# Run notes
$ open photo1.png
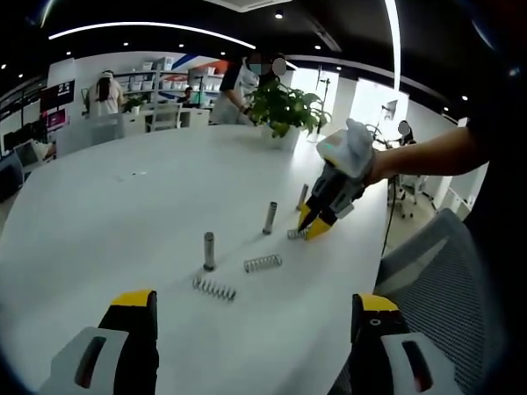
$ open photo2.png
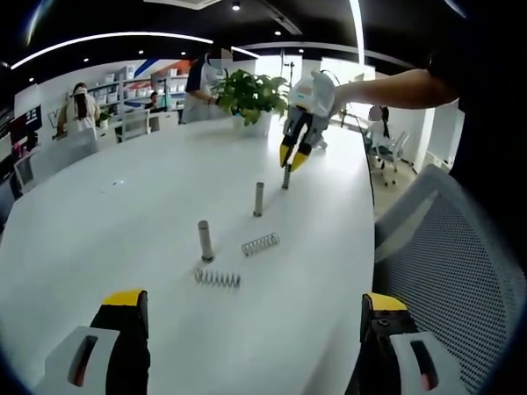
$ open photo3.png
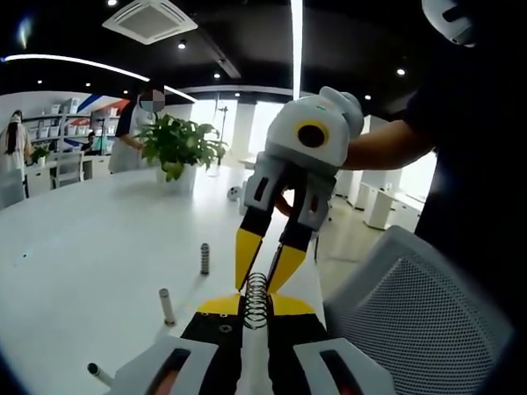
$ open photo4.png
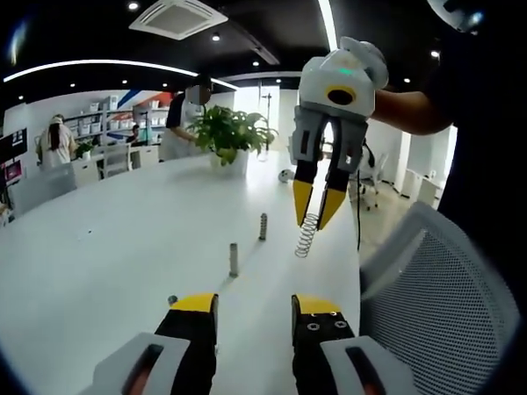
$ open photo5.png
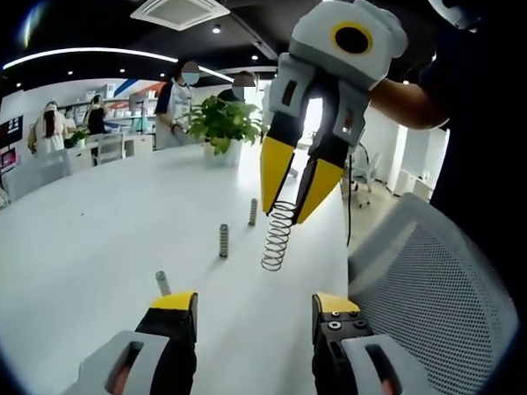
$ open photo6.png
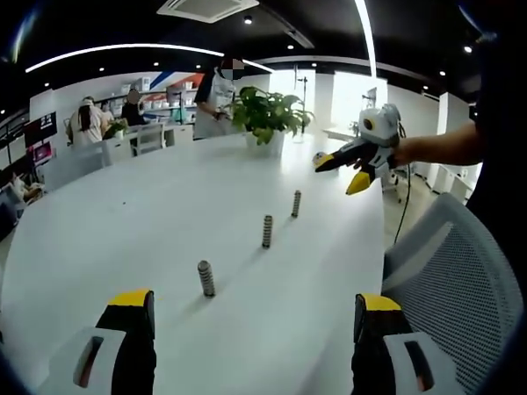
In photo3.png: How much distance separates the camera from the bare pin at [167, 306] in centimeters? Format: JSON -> {"value_cm": 16.1}
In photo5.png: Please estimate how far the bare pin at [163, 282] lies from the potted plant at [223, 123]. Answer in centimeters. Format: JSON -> {"value_cm": 70.6}
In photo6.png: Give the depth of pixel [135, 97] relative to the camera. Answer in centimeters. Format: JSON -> {"value_cm": 322.2}
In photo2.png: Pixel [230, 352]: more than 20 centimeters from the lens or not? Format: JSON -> {"value": false}
